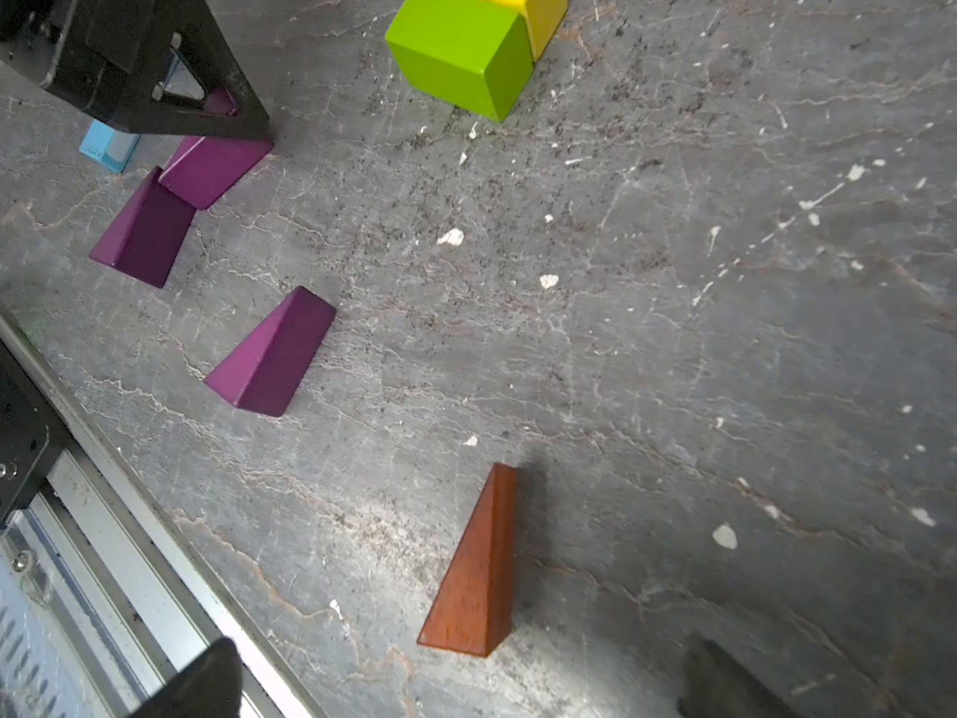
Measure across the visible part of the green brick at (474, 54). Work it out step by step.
Actual size ≈ 6.7 cm
Edges: (393, 22), (530, 76)
Apparent size = √((530 − 393)² + (76 − 22)²) = 147 px
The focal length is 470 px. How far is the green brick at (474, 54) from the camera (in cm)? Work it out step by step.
Distance from the camera = focal length × actual size ÷ apparent size = 470 × 6.7 ÷ 147 = 21.4 cm
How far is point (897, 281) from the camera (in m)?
0.16
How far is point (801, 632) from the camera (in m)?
0.15
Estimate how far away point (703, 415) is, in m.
0.17
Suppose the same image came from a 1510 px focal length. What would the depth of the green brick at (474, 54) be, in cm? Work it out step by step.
Distance from the camera = focal length × actual size ÷ apparent size = 1510 × 6.7 ÷ 147 = 68.8 cm
